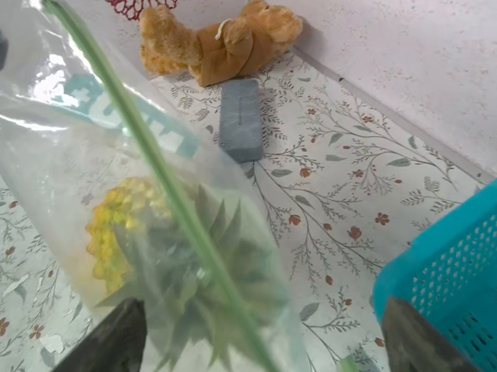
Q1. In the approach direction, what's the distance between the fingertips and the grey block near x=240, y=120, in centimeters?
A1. Close to 38.9 cm.

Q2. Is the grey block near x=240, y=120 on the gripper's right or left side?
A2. Left, I think.

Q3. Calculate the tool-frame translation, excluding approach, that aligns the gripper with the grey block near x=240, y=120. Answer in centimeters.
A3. The gripper should go 4.3 cm to the left and 9.8 cm down.

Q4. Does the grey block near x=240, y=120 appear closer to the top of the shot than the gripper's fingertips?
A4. Yes.

